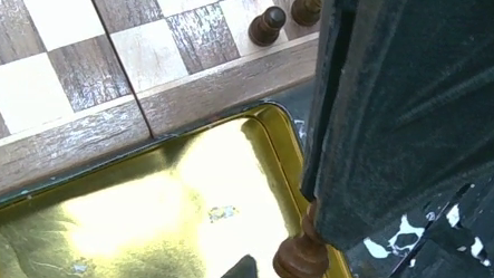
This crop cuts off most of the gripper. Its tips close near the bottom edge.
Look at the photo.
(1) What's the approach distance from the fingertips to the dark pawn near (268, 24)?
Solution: 14.2 cm
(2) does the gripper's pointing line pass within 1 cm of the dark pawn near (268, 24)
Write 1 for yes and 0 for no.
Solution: 0
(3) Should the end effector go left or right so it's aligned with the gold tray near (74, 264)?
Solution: left
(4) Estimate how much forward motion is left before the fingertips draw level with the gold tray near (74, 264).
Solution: 5.6 cm
